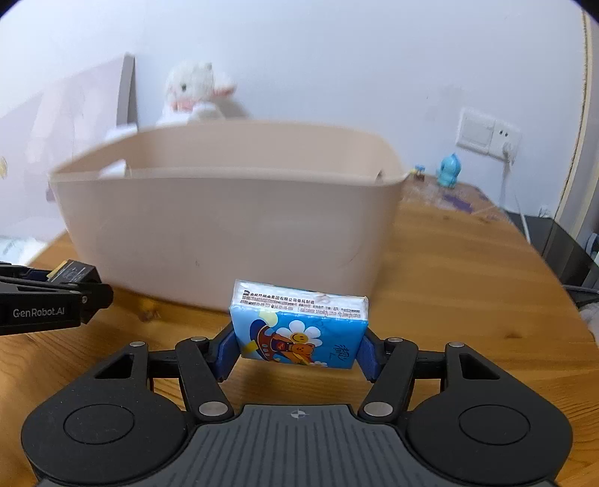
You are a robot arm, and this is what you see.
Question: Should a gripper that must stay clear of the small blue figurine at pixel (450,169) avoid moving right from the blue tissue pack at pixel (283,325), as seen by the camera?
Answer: Yes.

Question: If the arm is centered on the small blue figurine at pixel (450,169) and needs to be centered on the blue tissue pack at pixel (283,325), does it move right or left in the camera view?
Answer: Left.

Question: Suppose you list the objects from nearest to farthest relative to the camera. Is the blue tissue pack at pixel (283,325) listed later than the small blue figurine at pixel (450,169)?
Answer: No.

